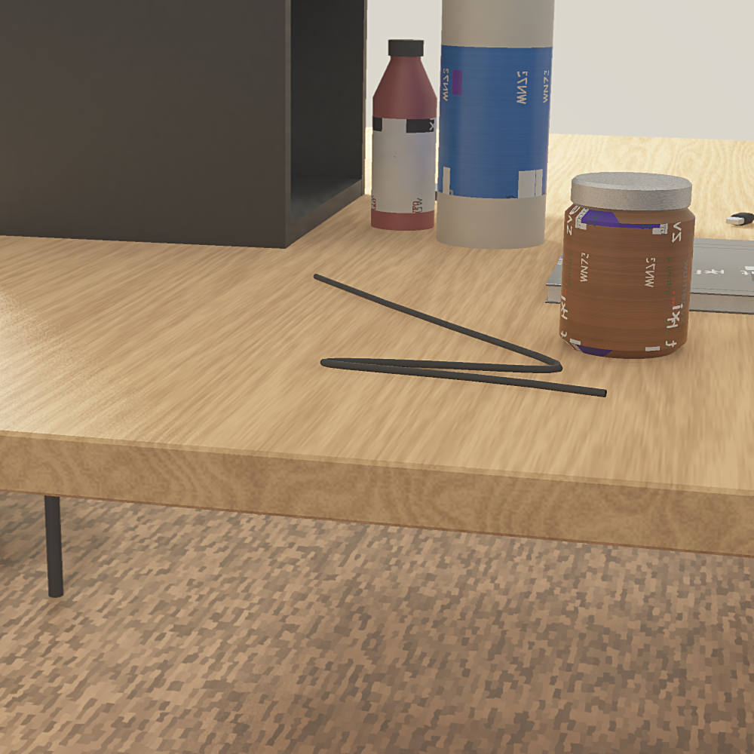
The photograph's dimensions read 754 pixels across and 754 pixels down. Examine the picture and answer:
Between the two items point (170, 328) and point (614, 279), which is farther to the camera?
point (170, 328)

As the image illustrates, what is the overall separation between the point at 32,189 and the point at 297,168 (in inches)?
13.44

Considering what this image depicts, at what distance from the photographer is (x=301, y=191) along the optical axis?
1374 mm

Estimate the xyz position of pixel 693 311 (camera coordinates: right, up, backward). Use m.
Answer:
(0.203, 0.042, -0.970)

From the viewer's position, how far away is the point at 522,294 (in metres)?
1.015

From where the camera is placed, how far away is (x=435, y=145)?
4.160ft

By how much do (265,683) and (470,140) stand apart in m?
1.488

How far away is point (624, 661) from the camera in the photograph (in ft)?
8.415

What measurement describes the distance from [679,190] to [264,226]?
0.429 metres

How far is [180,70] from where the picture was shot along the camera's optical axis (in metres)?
1.154

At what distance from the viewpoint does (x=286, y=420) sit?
717mm

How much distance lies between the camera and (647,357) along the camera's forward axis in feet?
2.769

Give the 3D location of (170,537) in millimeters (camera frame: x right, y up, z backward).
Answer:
(-425, -331, -3100)

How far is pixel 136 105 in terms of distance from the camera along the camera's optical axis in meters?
1.167

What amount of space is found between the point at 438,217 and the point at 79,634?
1.640 meters
